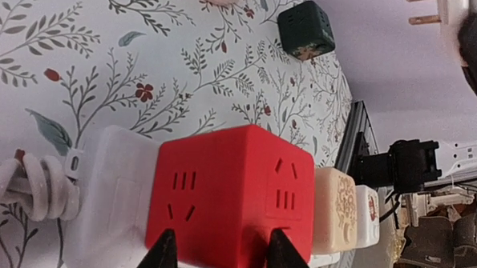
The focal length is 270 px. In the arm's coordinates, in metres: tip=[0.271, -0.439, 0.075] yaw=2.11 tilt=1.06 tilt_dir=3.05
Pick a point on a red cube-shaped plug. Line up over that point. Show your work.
Red cube-shaped plug: pixel (228, 186)
Where the gripper would land: (223, 243)
Offset right in the image ≈ -0.001 m
Offset up in the image ≈ 0.022 m
Image right, in the arm's axes = (cos(yaw), sin(yaw)) = (cos(2.11), sin(2.11)) = (-0.513, 0.858)
Image up, in the arm's axes = (-sin(yaw), cos(yaw)) = (-0.858, -0.513)
Move = offset right * image right + offset up * image up = -0.001 * (-0.513, 0.858) + 0.022 * (-0.858, -0.513) = (-0.018, -0.012) m
New position = tip + move = (0.271, -0.439) + (-0.018, -0.012) = (0.253, -0.451) m
Length of the move = sqrt((-0.018)^2 + (-0.012)^2) = 0.022 m
Lined up already (within 0.02 m)? 0.022 >= 0.02, so no
